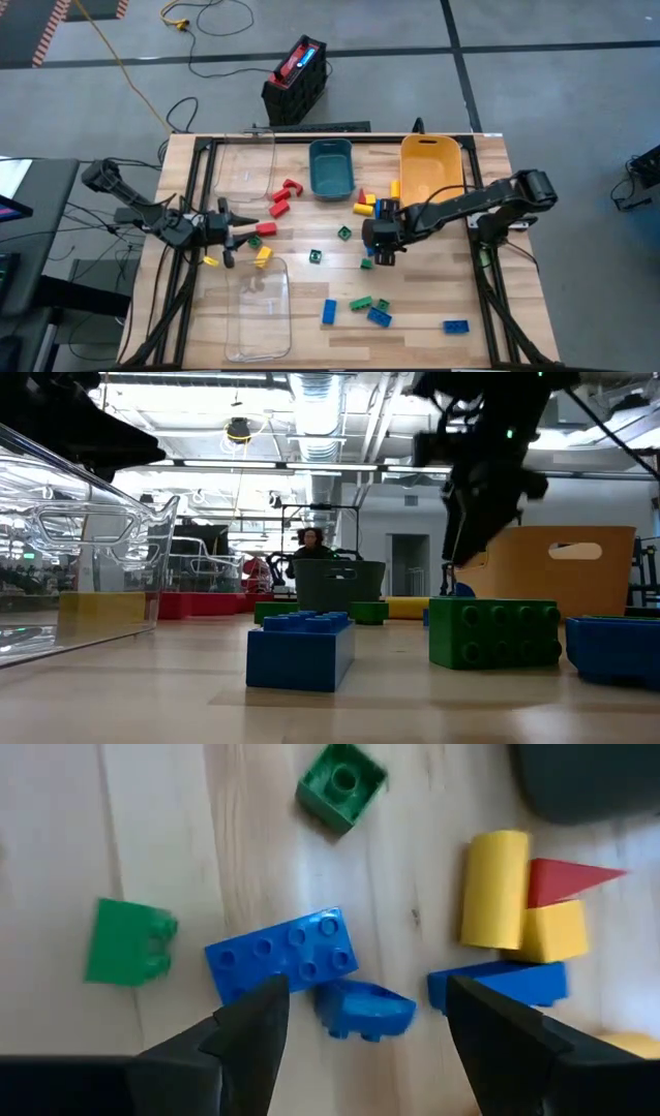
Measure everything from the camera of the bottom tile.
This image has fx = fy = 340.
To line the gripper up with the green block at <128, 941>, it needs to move nine centimetres to the left.
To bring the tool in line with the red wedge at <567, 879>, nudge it right.
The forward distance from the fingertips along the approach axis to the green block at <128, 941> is two centimetres.
